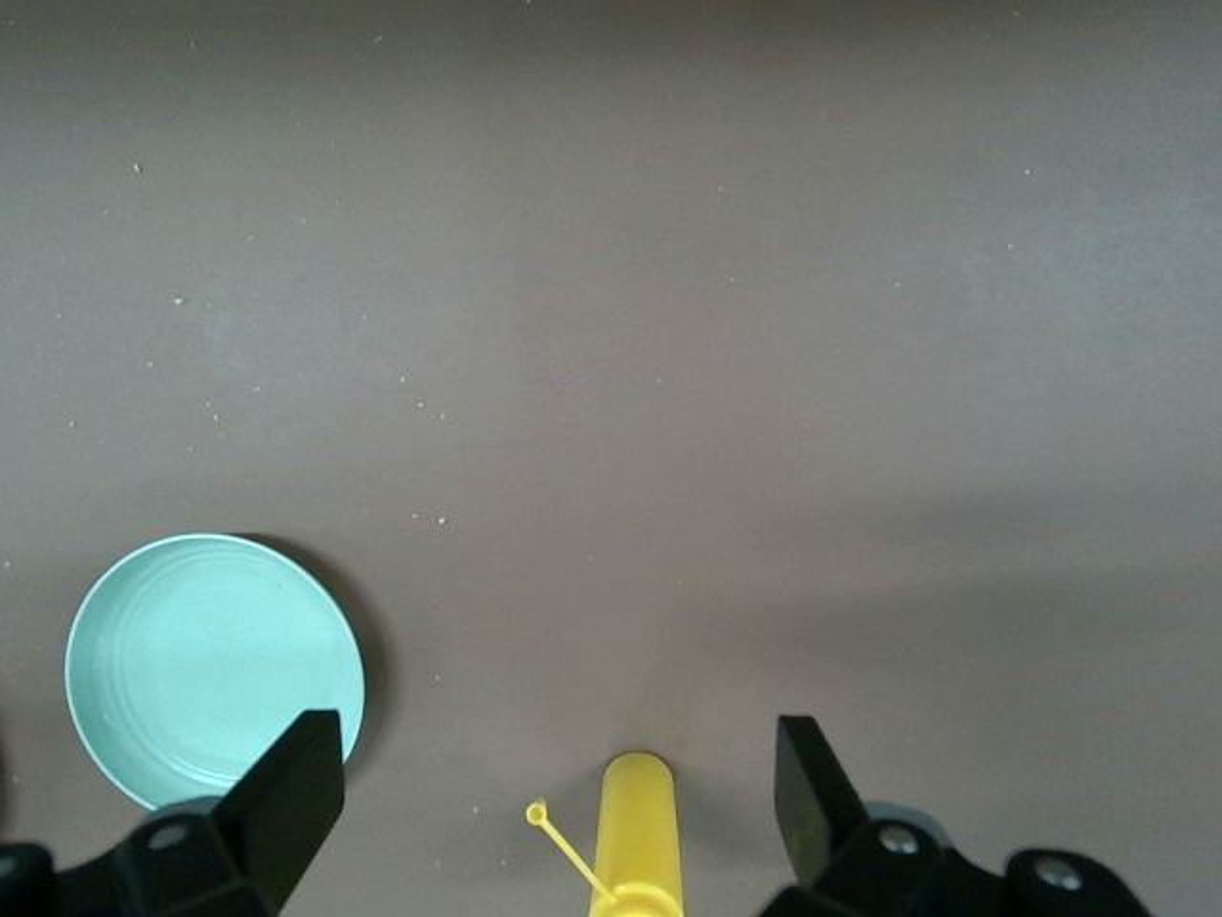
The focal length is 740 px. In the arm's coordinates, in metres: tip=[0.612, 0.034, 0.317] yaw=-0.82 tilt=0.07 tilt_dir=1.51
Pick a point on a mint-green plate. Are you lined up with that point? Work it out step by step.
Mint-green plate: at (205, 639)
Going straight down, the gripper lands at: (619, 522)
Error right in the image ≈ -0.282 m
Error up in the image ≈ -0.078 m
Image right, in the arm's axes = (cos(yaw), sin(yaw)) = (cos(-0.82), sin(-0.82)) = (0.682, -0.731)
Image up, in the arm's axes = (-sin(yaw), cos(yaw)) = (0.731, 0.682)
Move = error right × image right + error up × image up = -0.282 × (0.682, -0.731) + (-0.078) × (0.731, 0.682) = (-0.249, 0.153) m
Goal = tip + move = (0.612, 0.034) + (-0.249, 0.153) = (0.363, 0.187) m
Distance to move = √((-0.249)² + 0.153²) = 0.292 m
Lined up (within 0.02 m)? 0.292 ≥ 0.02, so no
